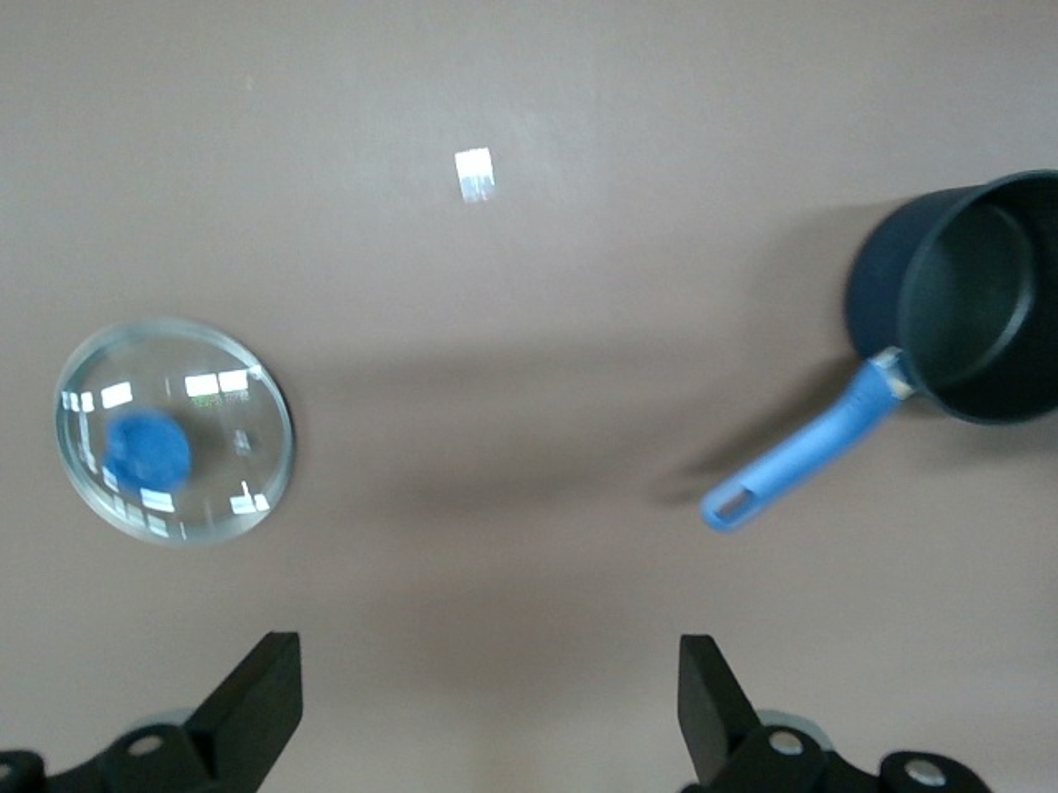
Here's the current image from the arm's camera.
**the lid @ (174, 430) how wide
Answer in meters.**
0.169 m

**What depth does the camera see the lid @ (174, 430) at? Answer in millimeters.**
429 mm

